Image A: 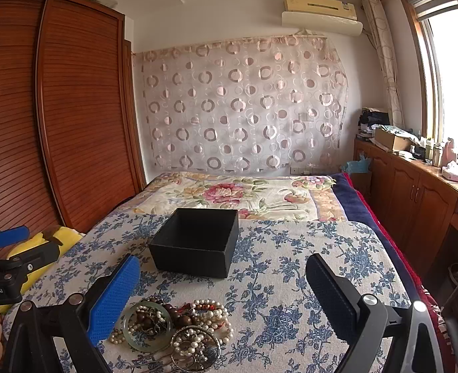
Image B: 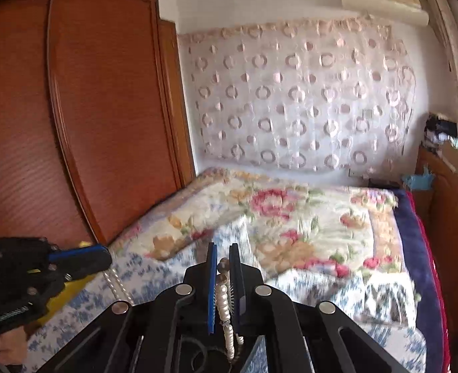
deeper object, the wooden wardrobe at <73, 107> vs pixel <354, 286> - the wooden wardrobe at <73, 107>
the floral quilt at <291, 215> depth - 1020 millimetres
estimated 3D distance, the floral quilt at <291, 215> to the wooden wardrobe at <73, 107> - 1175 millimetres
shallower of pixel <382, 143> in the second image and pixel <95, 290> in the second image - pixel <95, 290> in the second image
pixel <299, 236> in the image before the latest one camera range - 388 millimetres
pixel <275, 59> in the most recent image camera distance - 1621 millimetres
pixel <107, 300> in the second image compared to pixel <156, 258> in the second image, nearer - pixel <107, 300> in the second image
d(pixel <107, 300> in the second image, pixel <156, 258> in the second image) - 441 millimetres
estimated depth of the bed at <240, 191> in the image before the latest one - 1336 millimetres
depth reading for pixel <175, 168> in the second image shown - 1398 millimetres
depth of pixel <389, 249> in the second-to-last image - 629 millimetres
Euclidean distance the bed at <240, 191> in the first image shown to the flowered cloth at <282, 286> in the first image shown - 1066 millimetres
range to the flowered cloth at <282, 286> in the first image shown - 276 millimetres
